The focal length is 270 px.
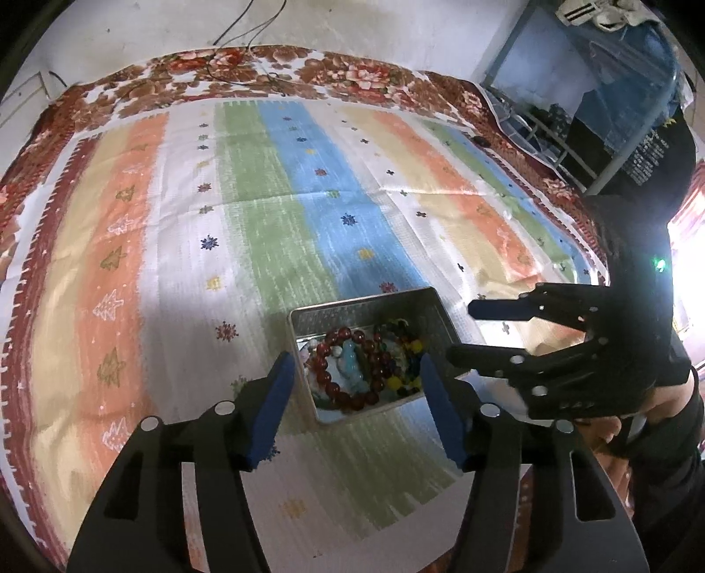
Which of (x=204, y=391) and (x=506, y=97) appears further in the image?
(x=506, y=97)

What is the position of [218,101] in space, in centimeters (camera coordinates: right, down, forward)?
(-34.5, -47.2, 48.5)

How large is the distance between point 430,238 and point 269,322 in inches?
10.65

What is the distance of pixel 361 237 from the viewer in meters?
0.37

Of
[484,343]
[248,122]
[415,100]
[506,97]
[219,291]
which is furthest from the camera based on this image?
[506,97]

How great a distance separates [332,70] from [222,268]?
880 mm

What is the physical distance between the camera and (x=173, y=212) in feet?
0.95

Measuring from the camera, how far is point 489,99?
3.310 feet

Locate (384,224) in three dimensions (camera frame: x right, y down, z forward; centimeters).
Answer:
(4.0, -9.9, 39.1)

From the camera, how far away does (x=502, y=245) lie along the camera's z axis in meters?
0.47

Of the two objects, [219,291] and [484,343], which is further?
[484,343]

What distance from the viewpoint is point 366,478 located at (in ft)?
0.65

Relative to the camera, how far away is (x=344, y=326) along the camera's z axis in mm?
258

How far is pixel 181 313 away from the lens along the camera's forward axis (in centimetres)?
22.9

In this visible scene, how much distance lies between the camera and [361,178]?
44.0 centimetres

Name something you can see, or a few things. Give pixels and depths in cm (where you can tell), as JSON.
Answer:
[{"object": "floral blanket", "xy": [353, 75], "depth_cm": 75.1}, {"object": "dark red bead bracelet", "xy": [333, 388]}, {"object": "striped cloth", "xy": [282, 221], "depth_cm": 33.9}, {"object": "rectangular metal tin", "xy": [366, 307], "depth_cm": 24.1}]

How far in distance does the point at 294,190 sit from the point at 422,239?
0.21 metres

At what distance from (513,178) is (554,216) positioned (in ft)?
0.60
